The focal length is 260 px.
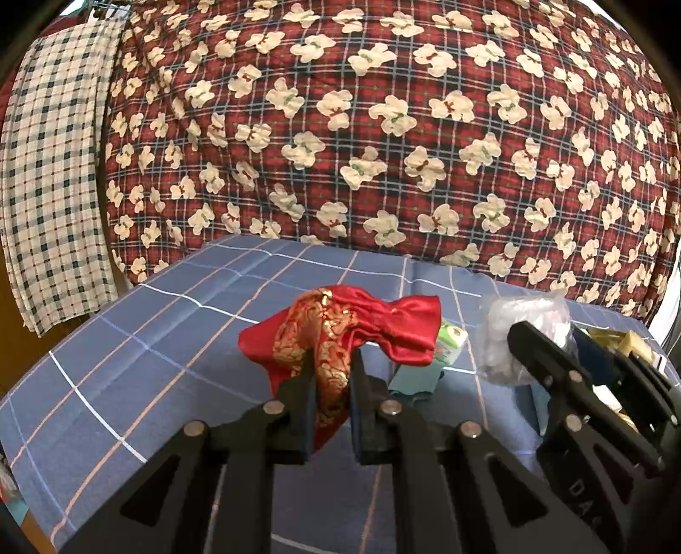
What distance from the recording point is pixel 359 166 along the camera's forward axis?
40.3 cm

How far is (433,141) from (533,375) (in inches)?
15.32

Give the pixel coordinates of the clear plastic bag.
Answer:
(499,330)

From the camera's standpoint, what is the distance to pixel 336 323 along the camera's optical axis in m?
0.109

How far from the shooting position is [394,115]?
0.338 m

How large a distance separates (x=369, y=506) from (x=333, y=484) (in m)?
0.027

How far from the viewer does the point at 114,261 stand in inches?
23.33

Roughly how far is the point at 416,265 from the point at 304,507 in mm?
418

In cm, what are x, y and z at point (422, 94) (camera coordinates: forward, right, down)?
(31.4, 14.4, -31.8)

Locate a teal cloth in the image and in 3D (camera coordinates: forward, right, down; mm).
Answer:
(415, 379), at (192, 65, 70)

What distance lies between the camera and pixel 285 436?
2.67 inches

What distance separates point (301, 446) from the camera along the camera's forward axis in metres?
0.064

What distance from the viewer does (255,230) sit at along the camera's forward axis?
541 mm

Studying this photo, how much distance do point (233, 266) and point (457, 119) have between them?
43.5cm

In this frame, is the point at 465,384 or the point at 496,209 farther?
the point at 496,209

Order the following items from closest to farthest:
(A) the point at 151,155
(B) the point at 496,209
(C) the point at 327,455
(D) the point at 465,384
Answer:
(C) the point at 327,455
(D) the point at 465,384
(B) the point at 496,209
(A) the point at 151,155

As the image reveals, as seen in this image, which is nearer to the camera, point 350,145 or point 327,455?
point 327,455

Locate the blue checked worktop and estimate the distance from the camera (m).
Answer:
(149,341), 0.220 m

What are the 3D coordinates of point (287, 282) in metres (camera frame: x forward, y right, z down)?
(0.358, -0.063, -0.012)

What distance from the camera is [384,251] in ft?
1.578

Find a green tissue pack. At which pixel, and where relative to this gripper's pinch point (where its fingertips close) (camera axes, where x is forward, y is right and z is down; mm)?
(451, 341), offset (88, 108, 11)
